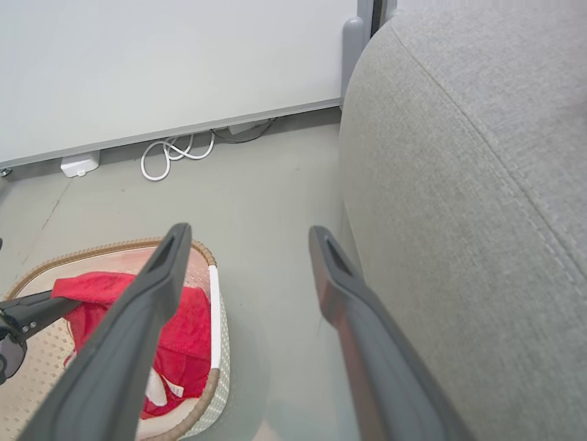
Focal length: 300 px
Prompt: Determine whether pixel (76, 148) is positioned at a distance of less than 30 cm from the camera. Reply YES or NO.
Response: NO.

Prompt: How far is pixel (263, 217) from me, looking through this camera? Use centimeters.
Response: The camera is 59.4 cm from pixel (263, 217).

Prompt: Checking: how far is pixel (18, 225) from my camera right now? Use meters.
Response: Roughly 0.627 m.

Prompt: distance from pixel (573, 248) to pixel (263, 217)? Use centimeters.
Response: Approximately 49.3 cm.

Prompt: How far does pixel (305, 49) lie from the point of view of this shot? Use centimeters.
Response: 59.8 cm.

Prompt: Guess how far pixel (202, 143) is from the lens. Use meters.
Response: Close to 0.758 m.

